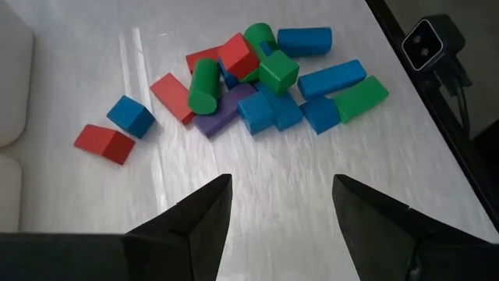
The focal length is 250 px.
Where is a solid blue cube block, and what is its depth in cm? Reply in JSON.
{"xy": [338, 77], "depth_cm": 28.5}
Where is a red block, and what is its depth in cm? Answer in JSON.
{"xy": [101, 140], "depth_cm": 25.9}
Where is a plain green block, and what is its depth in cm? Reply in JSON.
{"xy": [359, 97], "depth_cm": 27.5}
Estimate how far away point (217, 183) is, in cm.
9.5
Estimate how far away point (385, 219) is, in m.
0.066
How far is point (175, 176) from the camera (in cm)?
26.6
